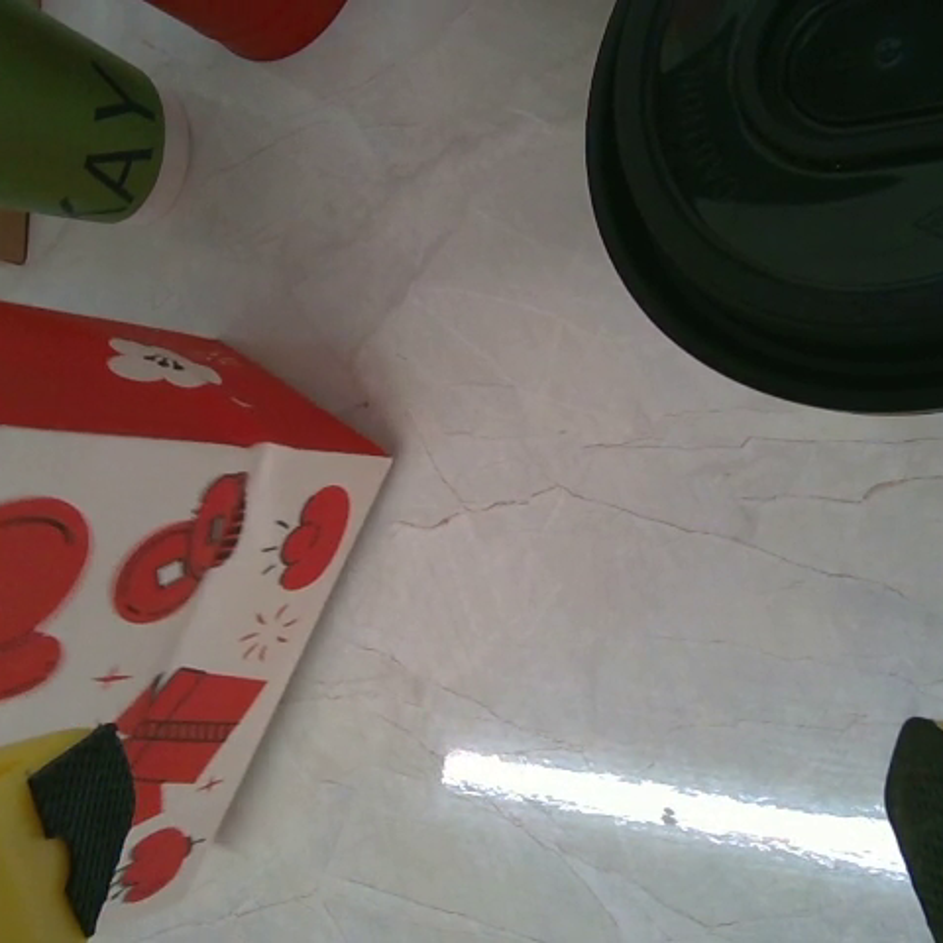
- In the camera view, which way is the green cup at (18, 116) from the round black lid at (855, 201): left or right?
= left
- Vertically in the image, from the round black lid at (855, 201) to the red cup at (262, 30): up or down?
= up
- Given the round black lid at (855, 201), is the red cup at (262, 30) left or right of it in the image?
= left
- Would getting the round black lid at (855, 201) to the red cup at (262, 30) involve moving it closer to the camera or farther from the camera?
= farther
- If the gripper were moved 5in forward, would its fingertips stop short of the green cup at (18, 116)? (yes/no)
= yes
